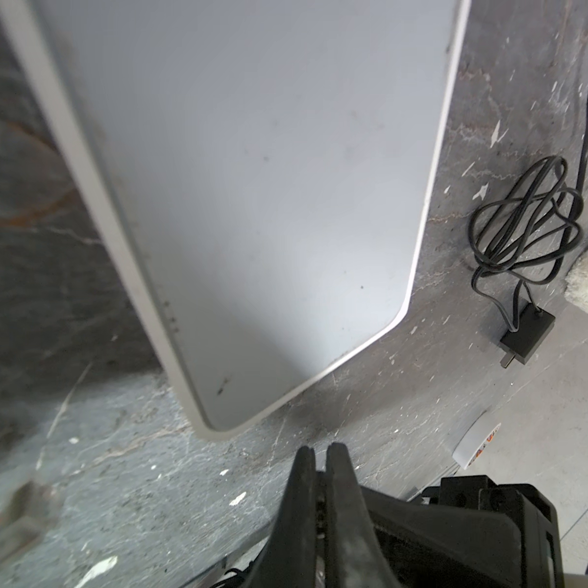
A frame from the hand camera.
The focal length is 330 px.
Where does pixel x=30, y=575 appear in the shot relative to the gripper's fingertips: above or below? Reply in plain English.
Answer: In the shot, pixel x=30, y=575 is below the gripper's fingertips.
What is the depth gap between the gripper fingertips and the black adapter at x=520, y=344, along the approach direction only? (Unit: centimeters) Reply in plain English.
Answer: The black adapter at x=520, y=344 lies ahead of the gripper tips, along the gripper axis, by 19.7cm.
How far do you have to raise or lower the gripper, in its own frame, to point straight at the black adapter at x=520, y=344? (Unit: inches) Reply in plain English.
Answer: The up/down move of the end effector in its own frame that lines it up with the black adapter at x=520, y=344 is 4.3in down.
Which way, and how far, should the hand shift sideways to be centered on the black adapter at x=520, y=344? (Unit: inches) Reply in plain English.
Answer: For the fingers to line up with the black adapter at x=520, y=344, the hand should shift 7.8in right.
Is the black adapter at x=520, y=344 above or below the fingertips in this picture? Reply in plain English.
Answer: In the picture, the black adapter at x=520, y=344 is above the fingertips.
